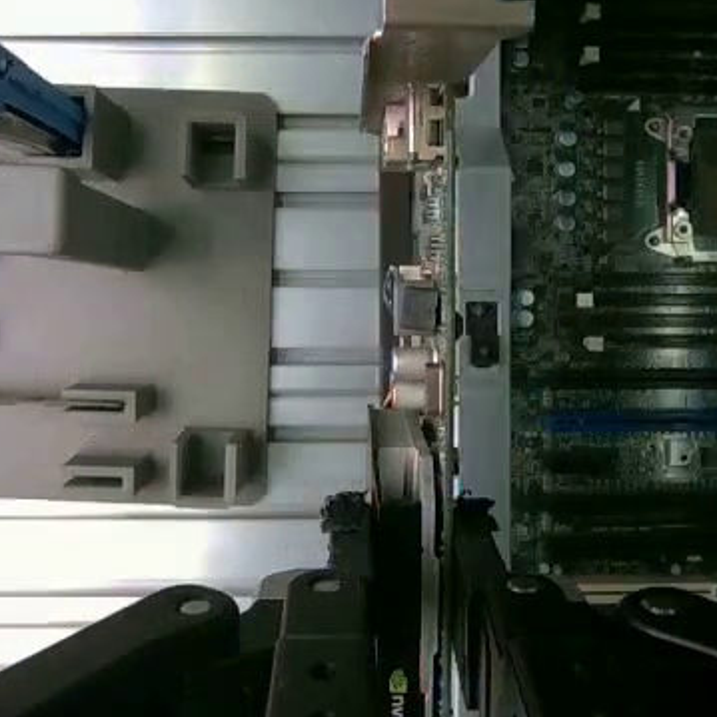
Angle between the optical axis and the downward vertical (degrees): 5
